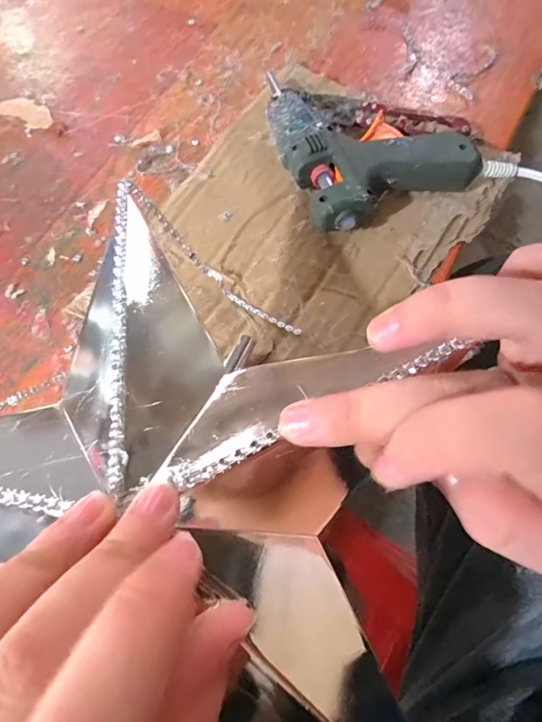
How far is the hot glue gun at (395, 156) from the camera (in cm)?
26.4
